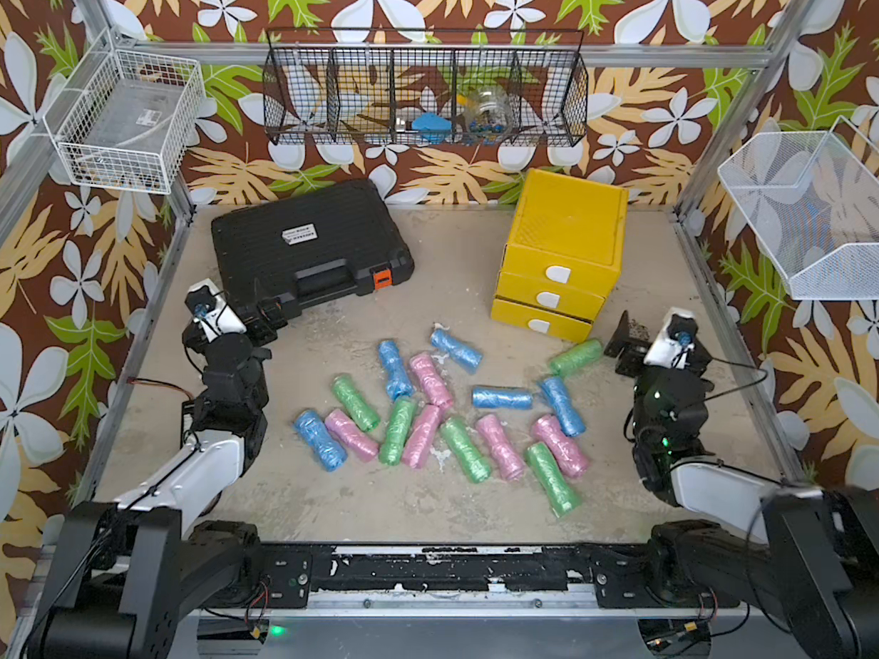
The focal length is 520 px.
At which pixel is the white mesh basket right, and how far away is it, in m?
(834, 217), 0.830 m
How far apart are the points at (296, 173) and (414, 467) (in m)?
0.694
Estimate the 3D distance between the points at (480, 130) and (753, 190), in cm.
56.3
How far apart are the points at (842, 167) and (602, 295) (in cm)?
41.0
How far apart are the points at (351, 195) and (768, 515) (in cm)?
93.2
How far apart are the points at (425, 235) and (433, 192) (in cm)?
11.4
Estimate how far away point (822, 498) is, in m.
0.483
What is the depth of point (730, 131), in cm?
108.6
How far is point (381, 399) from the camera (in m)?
0.930
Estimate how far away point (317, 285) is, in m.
1.034
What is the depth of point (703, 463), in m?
0.628
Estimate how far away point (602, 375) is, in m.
0.967
